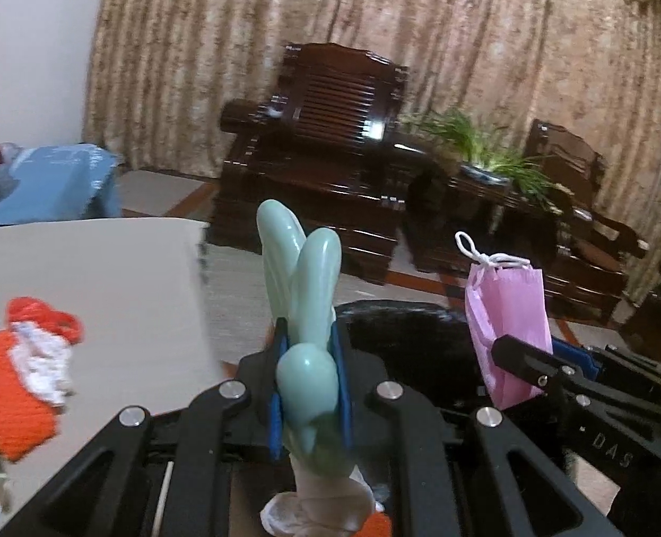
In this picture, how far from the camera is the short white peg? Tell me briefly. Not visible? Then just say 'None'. None
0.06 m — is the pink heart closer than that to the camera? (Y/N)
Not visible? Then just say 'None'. None
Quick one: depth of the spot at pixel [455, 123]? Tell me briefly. Approximately 1.50 m.
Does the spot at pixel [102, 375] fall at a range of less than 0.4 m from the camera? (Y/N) Y
